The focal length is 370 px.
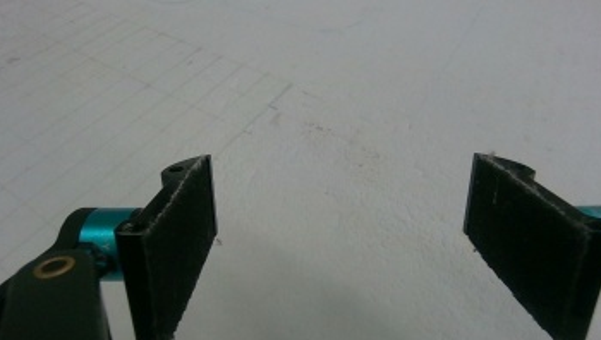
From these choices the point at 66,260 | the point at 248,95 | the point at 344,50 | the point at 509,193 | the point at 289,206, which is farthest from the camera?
the point at 344,50

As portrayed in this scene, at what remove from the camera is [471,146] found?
0.636 ft

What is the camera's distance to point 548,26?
10.49 inches

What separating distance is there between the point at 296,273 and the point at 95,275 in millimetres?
100

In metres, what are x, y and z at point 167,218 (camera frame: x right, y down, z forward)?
(-0.026, 0.010, 0.074)

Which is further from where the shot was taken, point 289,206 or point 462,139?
point 462,139

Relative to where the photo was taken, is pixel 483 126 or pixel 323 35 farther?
pixel 323 35

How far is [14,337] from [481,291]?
0.148 m

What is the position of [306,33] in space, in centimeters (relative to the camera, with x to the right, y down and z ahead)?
(0.4, -9.9, 26.9)

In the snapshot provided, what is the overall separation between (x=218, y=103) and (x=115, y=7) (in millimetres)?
163

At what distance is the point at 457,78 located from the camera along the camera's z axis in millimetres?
231

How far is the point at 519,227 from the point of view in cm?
8.1

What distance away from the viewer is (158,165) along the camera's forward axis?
19.2cm

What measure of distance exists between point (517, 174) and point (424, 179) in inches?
3.85

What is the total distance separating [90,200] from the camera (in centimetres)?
18.0

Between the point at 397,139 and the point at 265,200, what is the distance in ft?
0.255

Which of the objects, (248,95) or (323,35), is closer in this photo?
(248,95)

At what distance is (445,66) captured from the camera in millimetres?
239

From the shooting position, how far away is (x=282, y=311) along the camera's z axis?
0.143 m

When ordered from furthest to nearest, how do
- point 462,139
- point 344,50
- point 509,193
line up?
point 344,50
point 462,139
point 509,193

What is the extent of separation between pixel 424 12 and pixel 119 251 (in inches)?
11.23

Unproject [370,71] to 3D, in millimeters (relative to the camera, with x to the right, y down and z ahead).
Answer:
(44, -63, 238)

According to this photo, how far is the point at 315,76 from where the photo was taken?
0.774ft
